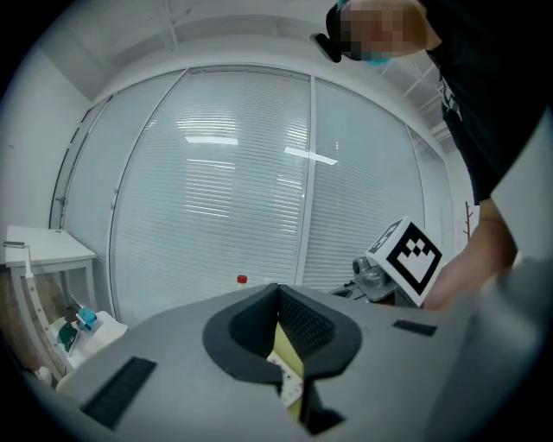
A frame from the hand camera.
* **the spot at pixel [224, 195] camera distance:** 57.8 centimeters
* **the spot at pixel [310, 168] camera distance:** 63.5 centimeters
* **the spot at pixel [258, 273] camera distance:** 56.6 centimeters
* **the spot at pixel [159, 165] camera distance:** 54.3 centimeters
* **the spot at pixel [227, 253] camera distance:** 55.8 centimeters
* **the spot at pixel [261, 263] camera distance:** 57.2 centimeters
